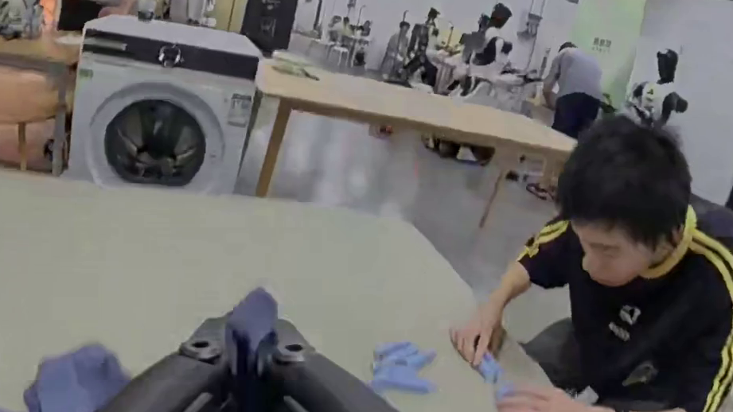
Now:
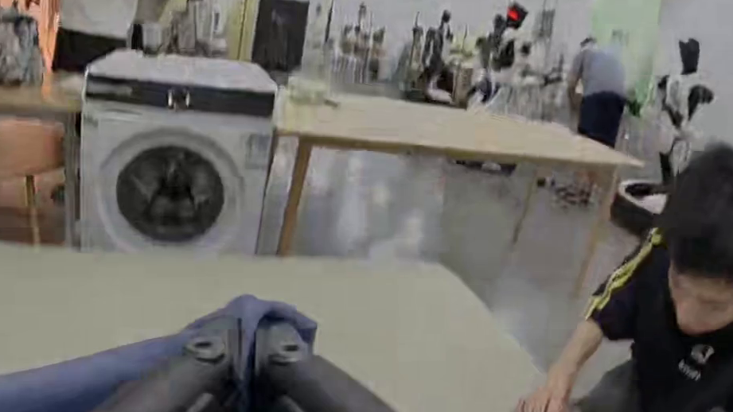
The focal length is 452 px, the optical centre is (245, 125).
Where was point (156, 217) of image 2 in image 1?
[139, 170]
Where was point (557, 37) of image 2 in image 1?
[541, 41]
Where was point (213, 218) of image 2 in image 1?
[193, 173]
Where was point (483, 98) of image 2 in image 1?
[463, 91]
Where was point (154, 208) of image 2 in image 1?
[138, 163]
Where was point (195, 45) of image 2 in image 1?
[186, 20]
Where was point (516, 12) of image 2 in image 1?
[501, 12]
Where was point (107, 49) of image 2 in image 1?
[104, 12]
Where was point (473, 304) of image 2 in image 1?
[430, 252]
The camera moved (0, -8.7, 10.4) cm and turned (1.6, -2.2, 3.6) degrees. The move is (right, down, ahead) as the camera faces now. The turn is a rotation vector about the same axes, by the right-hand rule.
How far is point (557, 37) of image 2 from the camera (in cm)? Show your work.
Match in image 1: (541, 41)
Lens distortion: too large to triangulate
Estimated depth ≈ 547.1 cm
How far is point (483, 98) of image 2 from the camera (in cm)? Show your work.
Match in image 1: (463, 91)
Lens distortion: too large to triangulate
Estimated depth ≈ 397.9 cm
